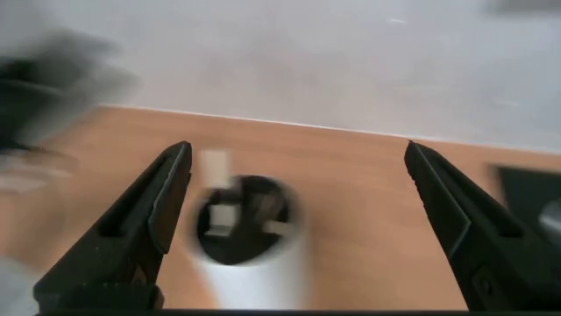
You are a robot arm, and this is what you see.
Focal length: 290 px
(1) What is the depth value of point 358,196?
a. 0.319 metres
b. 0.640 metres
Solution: b.
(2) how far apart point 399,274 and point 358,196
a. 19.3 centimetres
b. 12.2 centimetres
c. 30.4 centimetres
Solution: a.
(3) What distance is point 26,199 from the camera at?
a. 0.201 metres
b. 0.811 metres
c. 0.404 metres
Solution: b.
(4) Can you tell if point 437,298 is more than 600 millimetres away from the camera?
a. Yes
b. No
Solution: b.
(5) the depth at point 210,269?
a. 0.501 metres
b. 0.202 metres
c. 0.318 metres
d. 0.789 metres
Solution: c.
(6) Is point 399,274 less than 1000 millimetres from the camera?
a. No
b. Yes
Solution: b.
